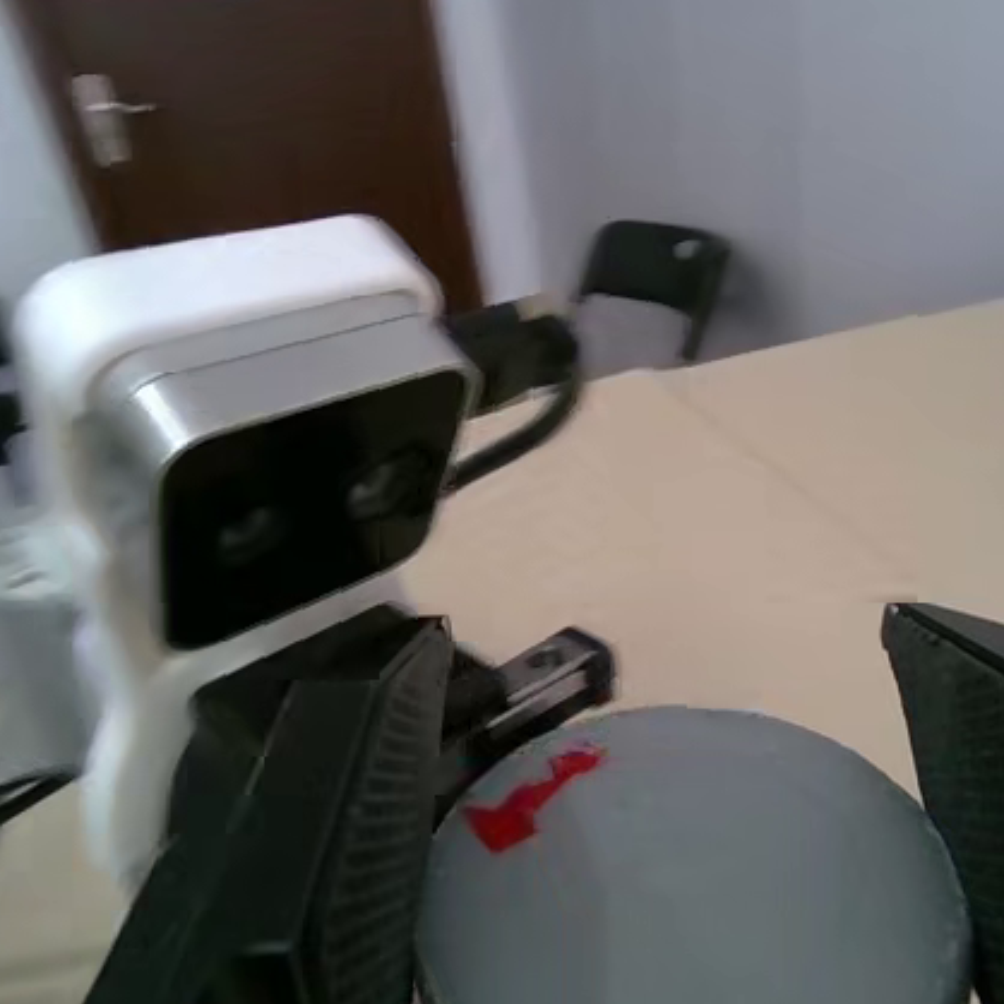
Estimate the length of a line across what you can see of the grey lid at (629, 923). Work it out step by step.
True span: about 4.7 cm
Opposite edges: (419, 923), (969, 923)
Span in pixels = 969 - 419 = 550 px
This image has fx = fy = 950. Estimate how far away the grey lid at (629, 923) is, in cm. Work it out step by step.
Depth = focal length * true span / span in pixels = 950 * 4.7 / 550 = 8.1 cm
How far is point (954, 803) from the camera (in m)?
0.088
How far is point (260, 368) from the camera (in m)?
0.110
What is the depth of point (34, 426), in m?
0.109
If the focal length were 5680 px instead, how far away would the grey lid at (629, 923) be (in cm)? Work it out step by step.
Depth = focal length * true span / span in pixels = 5680 * 4.7 / 550 = 48.5 cm
